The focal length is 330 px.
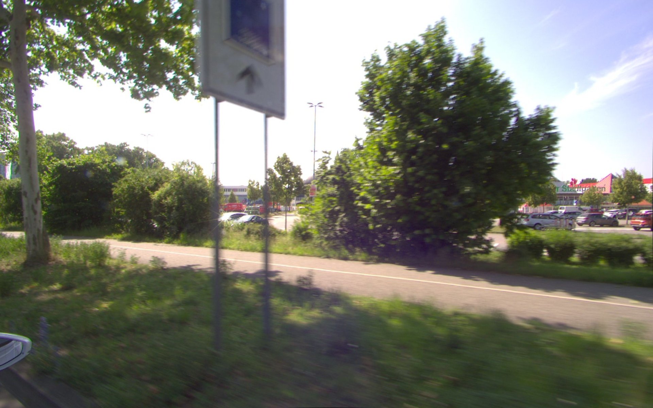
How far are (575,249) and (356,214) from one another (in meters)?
8.11

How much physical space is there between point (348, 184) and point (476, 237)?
4.44 metres

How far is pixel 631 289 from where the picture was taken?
637 centimetres

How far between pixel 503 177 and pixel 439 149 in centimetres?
175

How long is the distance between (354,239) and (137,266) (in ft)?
21.2

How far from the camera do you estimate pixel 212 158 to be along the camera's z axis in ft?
9.46

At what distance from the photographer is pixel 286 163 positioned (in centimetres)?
2343

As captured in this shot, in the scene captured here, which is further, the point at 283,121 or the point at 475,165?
the point at 475,165

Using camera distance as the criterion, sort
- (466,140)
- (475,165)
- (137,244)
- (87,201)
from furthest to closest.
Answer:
(87,201), (137,244), (466,140), (475,165)

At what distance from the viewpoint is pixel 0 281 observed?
552cm

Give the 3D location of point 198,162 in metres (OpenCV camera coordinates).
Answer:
(-6.87, -2.46, 17.82)

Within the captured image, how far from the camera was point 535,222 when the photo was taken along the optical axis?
28.9 metres

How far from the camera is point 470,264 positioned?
8846 mm

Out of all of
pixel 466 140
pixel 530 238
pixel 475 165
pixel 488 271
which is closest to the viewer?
pixel 488 271

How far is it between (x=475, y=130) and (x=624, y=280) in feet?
14.8

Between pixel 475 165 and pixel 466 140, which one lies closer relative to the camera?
pixel 475 165

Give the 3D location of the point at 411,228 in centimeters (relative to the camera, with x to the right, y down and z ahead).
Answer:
(237, 51, 939)

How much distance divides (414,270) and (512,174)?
3468 mm

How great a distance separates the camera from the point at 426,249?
1002cm

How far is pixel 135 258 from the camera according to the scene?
30.3 ft

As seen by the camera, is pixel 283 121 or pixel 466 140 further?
pixel 466 140

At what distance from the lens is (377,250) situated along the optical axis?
10.5 meters

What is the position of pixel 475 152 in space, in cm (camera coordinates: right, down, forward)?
(363, -135, 817)
